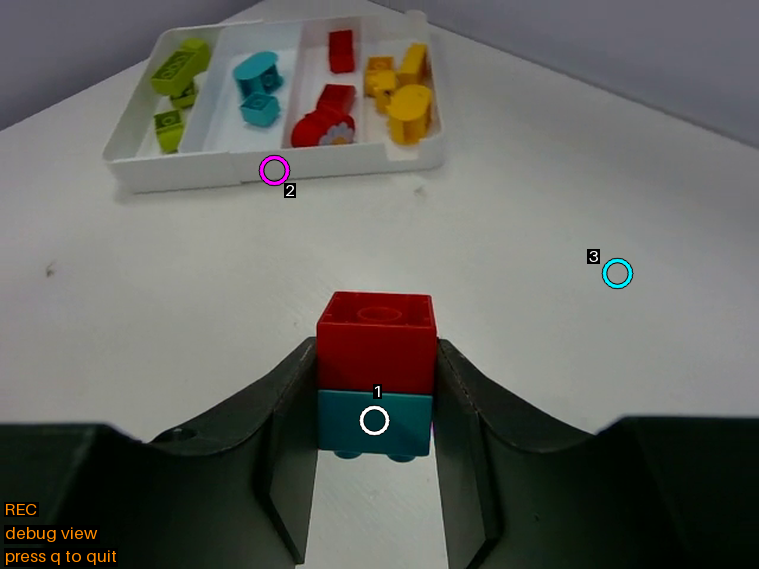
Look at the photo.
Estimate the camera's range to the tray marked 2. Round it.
around 18 inches
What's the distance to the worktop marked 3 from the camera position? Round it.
around 15 inches
